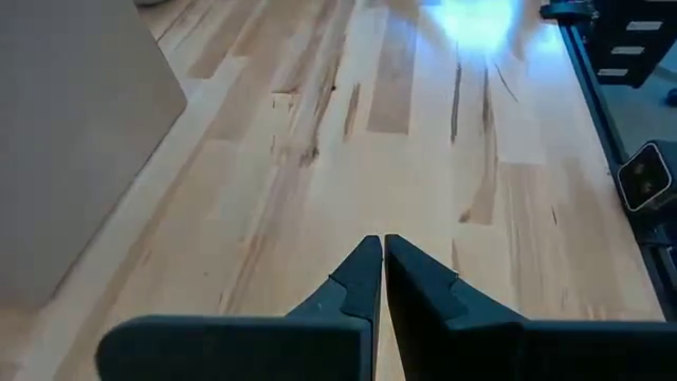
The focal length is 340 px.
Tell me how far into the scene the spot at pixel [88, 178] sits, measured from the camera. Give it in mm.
roughly 295 mm
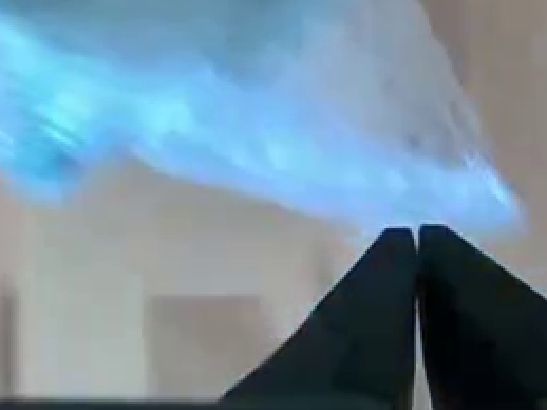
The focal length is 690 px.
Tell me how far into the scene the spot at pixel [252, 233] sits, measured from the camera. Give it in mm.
roughly 264 mm
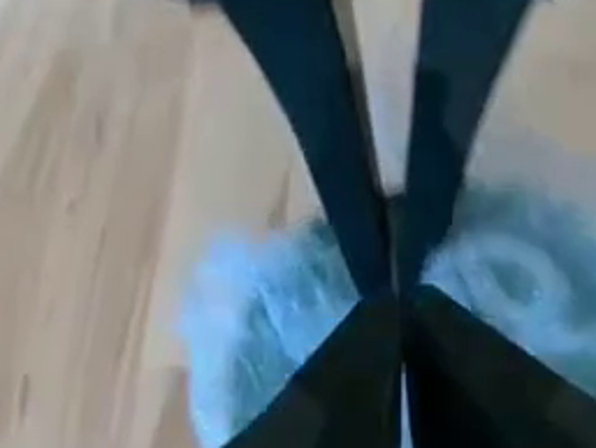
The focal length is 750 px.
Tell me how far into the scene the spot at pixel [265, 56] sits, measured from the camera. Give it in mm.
roughly 140 mm
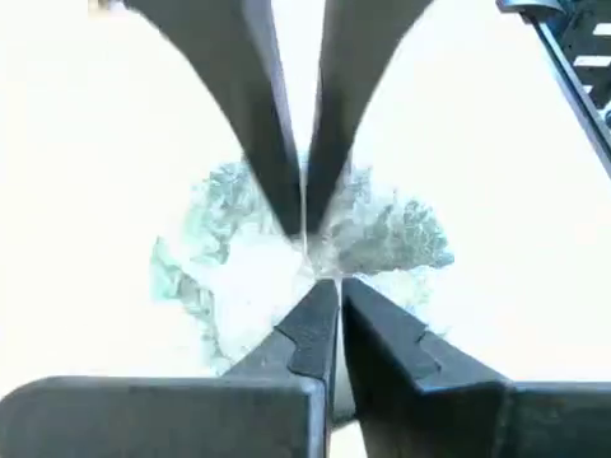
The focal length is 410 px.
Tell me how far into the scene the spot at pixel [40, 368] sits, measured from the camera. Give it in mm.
roughly 179 mm
